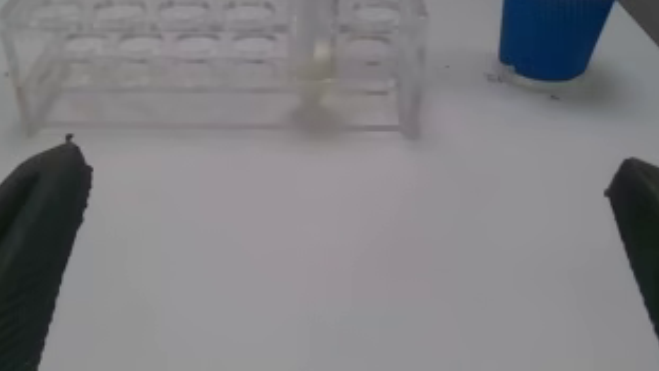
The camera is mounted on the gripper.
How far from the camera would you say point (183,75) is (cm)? 42.2 centimetres.
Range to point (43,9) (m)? 0.390 metres.
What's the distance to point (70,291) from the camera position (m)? 0.307 metres.
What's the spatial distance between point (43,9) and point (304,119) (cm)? 16.4 centimetres.
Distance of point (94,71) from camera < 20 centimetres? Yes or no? No.
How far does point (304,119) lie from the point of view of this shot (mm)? 422 millimetres.
